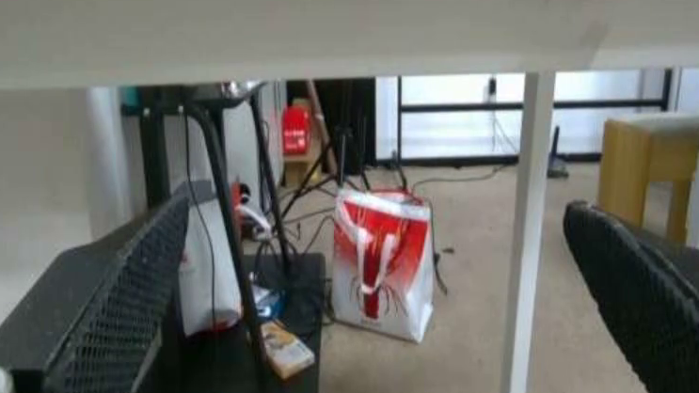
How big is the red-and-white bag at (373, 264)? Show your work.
Actual size ≈ 30.0 cm
Edges: (333, 263), (433, 267)
Size in pixels = √((433 - 333)² + (267 - 263)²) = 100 px
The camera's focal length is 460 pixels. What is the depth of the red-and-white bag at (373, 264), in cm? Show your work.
Distance = focal length × actual size / size in pixels = 460 × 30.0 / 100 = 138.0 cm
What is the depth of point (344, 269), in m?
1.39
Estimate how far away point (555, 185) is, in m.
2.62
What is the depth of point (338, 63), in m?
0.24
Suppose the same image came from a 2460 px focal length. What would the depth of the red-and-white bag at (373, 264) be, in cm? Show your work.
Distance = focal length × actual size / size in pixels = 2460 × 30.0 / 100 = 738.0 cm
